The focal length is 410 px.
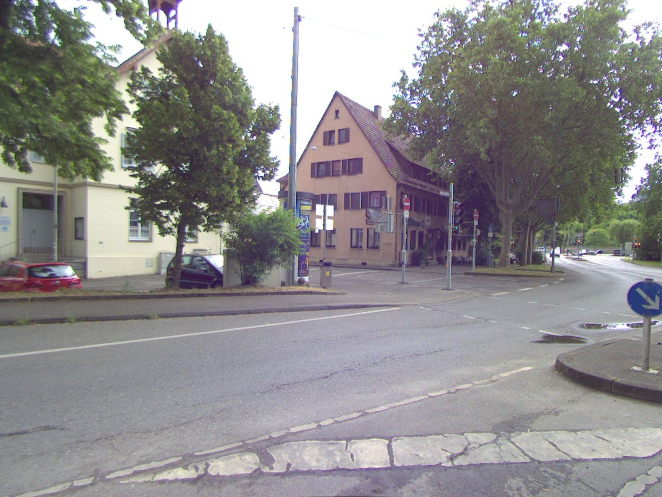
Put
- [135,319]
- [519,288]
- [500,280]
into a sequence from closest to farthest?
[135,319] < [519,288] < [500,280]

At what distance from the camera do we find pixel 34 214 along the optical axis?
22258mm

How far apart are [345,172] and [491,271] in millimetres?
14997

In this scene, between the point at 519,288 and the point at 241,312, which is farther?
the point at 519,288

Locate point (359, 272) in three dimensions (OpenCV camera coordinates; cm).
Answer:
(176, 137, 2430)

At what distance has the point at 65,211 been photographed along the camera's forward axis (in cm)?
2247

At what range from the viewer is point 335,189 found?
35.5 m

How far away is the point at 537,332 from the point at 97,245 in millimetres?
21034

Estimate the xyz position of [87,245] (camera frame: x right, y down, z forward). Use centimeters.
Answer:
(-1217, -15, 2104)

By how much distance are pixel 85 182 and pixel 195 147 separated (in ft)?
39.4

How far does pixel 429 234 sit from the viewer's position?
3873cm

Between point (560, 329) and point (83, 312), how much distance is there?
9.25 meters

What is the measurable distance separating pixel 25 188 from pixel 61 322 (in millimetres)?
17641

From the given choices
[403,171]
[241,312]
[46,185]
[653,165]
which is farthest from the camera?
[653,165]

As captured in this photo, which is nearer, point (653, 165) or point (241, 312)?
point (241, 312)

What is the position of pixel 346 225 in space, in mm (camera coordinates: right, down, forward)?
(1389, -1897, 34802)

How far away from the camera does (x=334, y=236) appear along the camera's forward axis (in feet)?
116

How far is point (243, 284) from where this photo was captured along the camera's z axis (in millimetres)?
11906

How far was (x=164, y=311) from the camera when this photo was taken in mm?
8443

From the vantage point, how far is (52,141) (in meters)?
13.1

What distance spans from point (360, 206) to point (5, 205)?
22638 millimetres

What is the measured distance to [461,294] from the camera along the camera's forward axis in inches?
522

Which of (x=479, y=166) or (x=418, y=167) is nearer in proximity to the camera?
(x=479, y=166)
